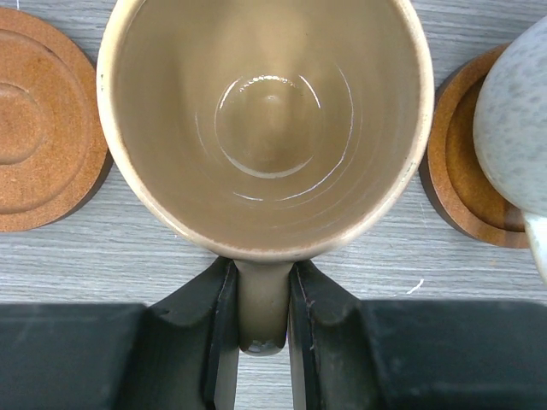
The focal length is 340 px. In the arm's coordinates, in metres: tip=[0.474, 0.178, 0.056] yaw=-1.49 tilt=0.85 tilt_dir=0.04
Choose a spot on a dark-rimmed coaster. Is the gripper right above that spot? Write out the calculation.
Dark-rimmed coaster: at (460, 192)
Spot straight below the gripper: (263, 249)
Offset right in the image ~ 0.105 m
Offset up in the image ~ 0.026 m
Image right, in the arm's axes = (cos(yaw), sin(yaw)) = (cos(-1.49), sin(-1.49)) = (0.081, -0.997)
Image up, in the arm's axes = (-sin(yaw), cos(yaw)) = (0.997, 0.081)
Move = offset right * image right + offset up * image up = 0.105 * (0.081, -0.997) + 0.026 * (0.997, 0.081) = (0.034, -0.103) m
New position = tip + move = (0.474, 0.178) + (0.034, -0.103) = (0.508, 0.075) m
Length of the move = sqrt(0.034**2 + (-0.103)**2) = 0.108 m
Lined up (within 0.02 m)? 0.108 >= 0.02, so no
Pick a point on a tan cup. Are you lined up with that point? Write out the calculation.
Tan cup: at (267, 124)
Spot straight below the gripper: (263, 249)
Offset right in the image ~ 0.002 m
Offset up in the image ~ 0.056 m
Image right, in the arm's axes = (cos(yaw), sin(yaw)) = (cos(-1.49), sin(-1.49)) = (0.081, -0.997)
Image up, in the arm's axes = (-sin(yaw), cos(yaw)) = (0.997, 0.081)
Move = offset right * image right + offset up * image up = 0.002 * (0.081, -0.997) + 0.056 * (0.997, 0.081) = (0.056, 0.003) m
New position = tip + move = (0.474, 0.178) + (0.056, 0.003) = (0.530, 0.181) m
Length of the move = sqrt(0.056**2 + 0.003**2) = 0.056 m
Lined up (within 0.02 m)? 0.056 >= 0.02, so no
